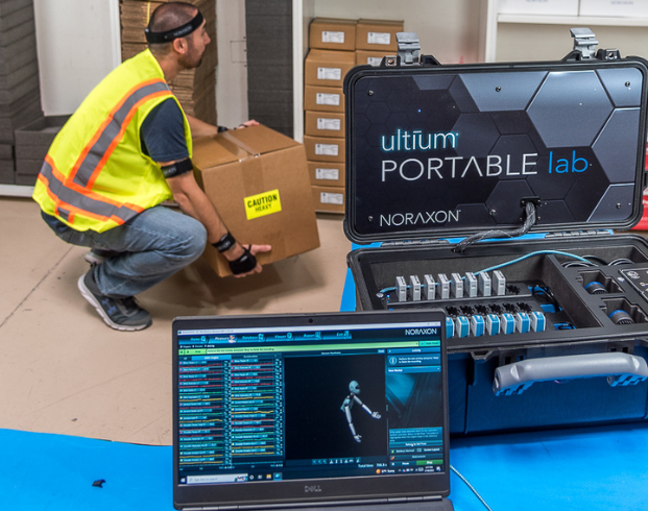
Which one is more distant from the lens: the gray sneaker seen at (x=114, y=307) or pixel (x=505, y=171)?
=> I'd go with the gray sneaker seen at (x=114, y=307).
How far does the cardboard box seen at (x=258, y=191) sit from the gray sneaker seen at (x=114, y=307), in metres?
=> Roughly 0.662 m.
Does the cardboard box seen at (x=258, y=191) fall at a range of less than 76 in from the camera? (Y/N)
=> N
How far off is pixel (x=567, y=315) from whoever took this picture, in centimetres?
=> Around 278.9 cm.
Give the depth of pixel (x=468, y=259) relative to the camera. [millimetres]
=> Maybe 2910 mm.
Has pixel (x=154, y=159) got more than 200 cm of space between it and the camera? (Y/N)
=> Y
